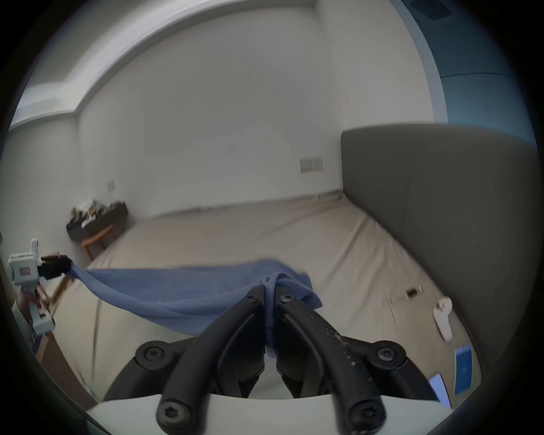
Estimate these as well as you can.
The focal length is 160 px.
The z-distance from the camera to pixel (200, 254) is 72.2 centimeters.
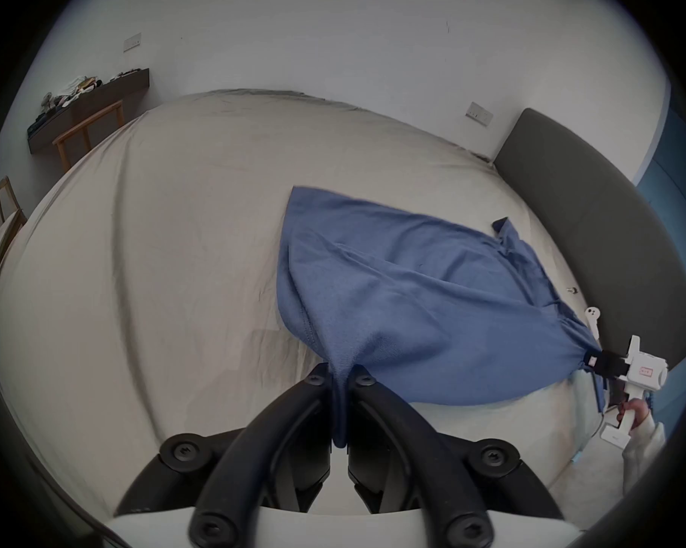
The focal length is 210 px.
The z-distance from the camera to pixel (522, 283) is 35.6 centimeters.
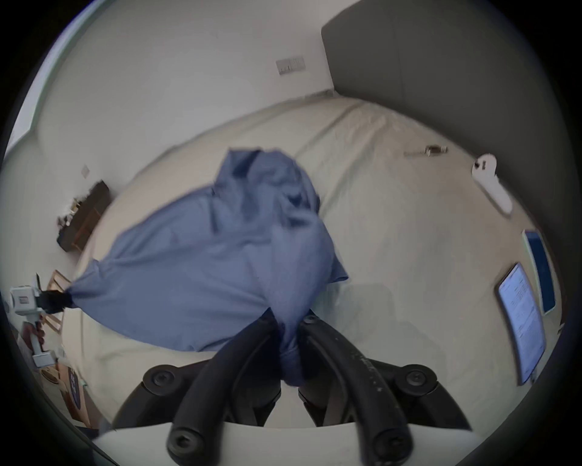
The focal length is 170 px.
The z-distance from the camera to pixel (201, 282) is 20.0 centimeters.
